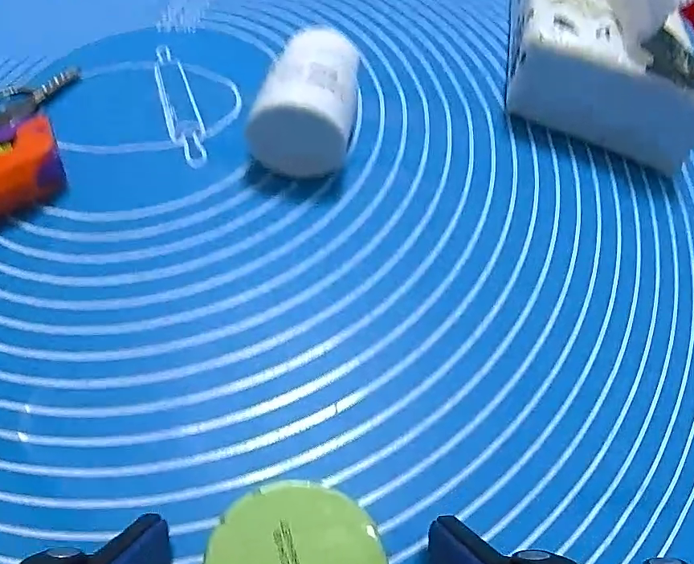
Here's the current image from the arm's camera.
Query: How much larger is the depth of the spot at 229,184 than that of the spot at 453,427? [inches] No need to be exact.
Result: The camera's distance to the spot at 229,184 is greater than its distance to the spot at 453,427 by 2 in.
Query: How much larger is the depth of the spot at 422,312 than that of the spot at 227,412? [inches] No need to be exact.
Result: The camera's distance to the spot at 422,312 is greater than its distance to the spot at 227,412 by 1 in.
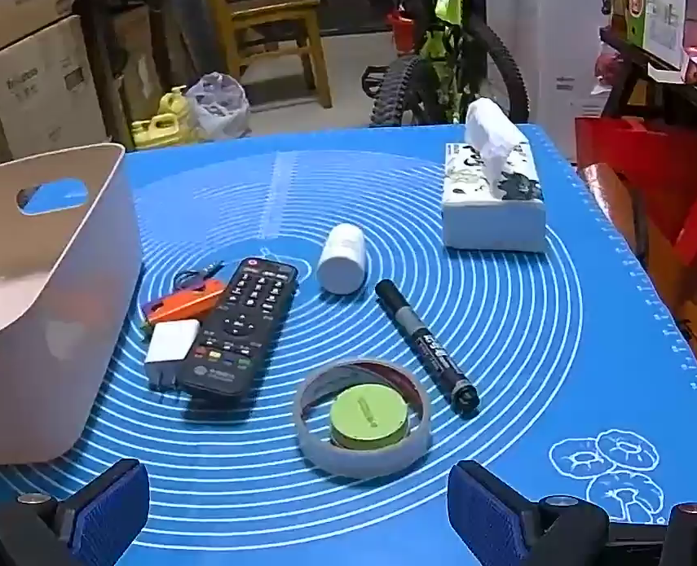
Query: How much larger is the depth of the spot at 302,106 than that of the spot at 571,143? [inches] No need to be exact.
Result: The camera's distance to the spot at 302,106 is greater than its distance to the spot at 571,143 by 27 in.
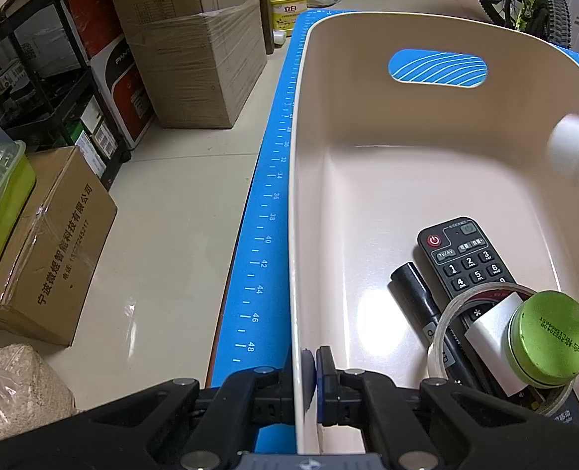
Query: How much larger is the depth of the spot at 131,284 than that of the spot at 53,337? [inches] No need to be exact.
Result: The camera's distance to the spot at 131,284 is greater than its distance to the spot at 53,337 by 5 in.
